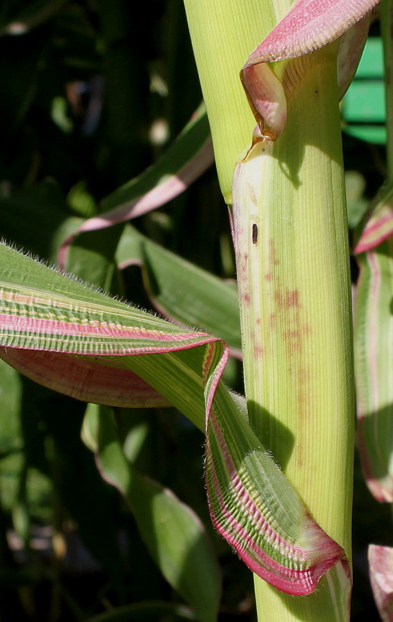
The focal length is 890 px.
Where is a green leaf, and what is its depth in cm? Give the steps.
Position in the image: (155, 180)
Opposite edges: (60, 260), (209, 135)
Apparent size = sqrt((209 - 60)^2 + (260 - 135)^2) = 194 px
True size ≈ 7.5 cm
Depth = focal length * true size / apparent size = 890 * 7.5 / 194 = 34.4 cm
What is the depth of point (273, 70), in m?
0.24
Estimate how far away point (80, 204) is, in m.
0.38
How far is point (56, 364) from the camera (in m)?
0.25
